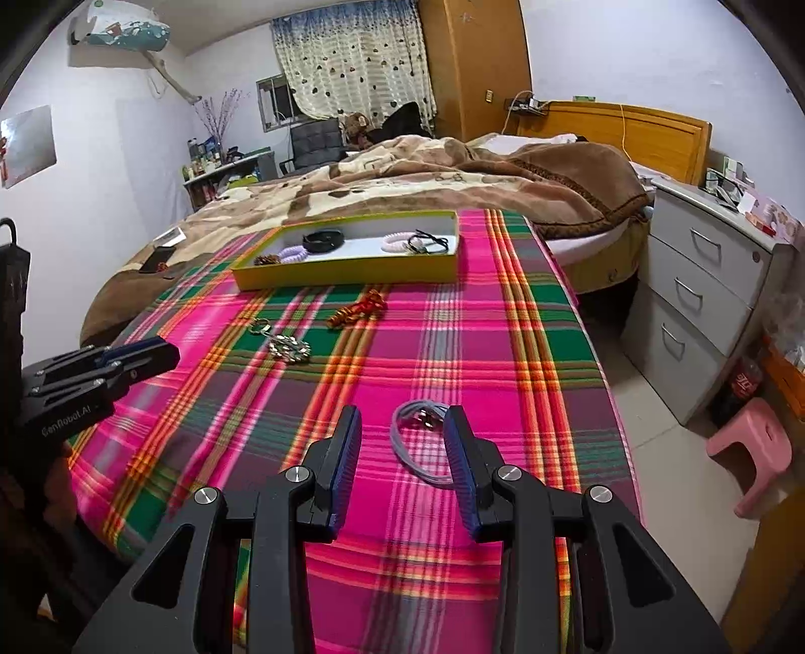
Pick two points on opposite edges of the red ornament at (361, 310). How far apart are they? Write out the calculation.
True size ~ 5.4 cm
Edges: (334, 328), (382, 297)
Size in pixels = sqrt((382 - 334)**2 + (328 - 297)**2) = 57 px
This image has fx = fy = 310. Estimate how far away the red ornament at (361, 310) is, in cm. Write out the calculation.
Distance = focal length * true size / size in pixels = 310 * 5.4 / 57 = 29.4 cm
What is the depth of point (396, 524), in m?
0.138
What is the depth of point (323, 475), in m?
0.077
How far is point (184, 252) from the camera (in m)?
0.754
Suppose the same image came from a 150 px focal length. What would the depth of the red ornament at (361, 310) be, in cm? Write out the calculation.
Distance = focal length * true size / size in pixels = 150 * 5.4 / 57 = 14.2 cm
